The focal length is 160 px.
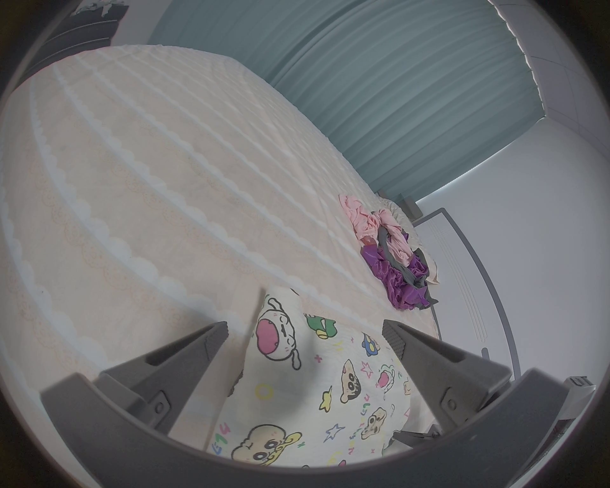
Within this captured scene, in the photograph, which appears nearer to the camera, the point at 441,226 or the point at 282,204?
the point at 282,204

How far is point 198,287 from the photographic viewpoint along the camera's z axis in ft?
0.417

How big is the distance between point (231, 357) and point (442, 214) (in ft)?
5.685

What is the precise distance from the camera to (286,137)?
0.442 m

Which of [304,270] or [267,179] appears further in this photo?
[267,179]

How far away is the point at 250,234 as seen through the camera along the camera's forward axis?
19.6 centimetres

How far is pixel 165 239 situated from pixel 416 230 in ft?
5.461

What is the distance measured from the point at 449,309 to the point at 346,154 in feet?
4.752

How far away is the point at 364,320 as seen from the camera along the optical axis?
28.4 cm

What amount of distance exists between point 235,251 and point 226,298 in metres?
0.053

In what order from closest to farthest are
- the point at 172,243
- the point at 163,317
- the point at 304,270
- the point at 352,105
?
the point at 163,317
the point at 172,243
the point at 304,270
the point at 352,105

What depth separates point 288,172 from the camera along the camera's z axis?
13.36 inches

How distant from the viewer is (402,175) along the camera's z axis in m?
1.409

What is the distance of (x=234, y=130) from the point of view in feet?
0.894

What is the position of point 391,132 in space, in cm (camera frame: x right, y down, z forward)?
(74.0, -95.0, 112.5)

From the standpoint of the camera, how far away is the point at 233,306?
0.466 feet

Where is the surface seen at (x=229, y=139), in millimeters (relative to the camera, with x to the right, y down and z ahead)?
(-133, -186, 248)

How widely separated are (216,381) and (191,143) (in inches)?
11.11

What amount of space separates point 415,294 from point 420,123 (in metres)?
1.466

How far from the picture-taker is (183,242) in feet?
0.439

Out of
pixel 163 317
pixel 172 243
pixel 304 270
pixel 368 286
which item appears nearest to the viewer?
pixel 163 317

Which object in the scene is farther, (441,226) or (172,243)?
(441,226)

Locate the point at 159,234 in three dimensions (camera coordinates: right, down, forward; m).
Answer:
(-0.131, -0.009, 0.119)
